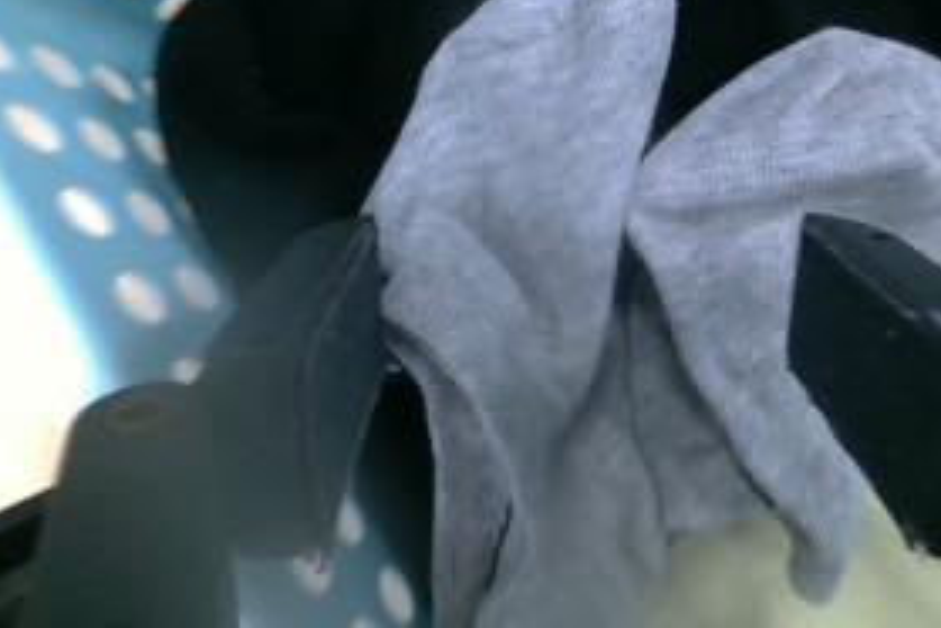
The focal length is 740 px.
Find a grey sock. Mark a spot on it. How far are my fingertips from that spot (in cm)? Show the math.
Where the fingertips would meet: at (579, 265), depth ≈ 11.2 cm
Grey sock: at (851, 129), depth ≈ 11.2 cm
Forward = object depth - fingertip depth = 11.2 - 11.2 = 0.0 cm
Right of the fingertips ≈ 4.2 cm
Down from the fingertips ≈ -2.1 cm
Total distance = √(forward² + right² + down²) = √(0.0² + 4.2² + (-2.1)²) = 4.7 cm
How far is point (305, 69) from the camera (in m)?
0.15
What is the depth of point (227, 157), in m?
0.13
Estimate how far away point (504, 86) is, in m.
0.12
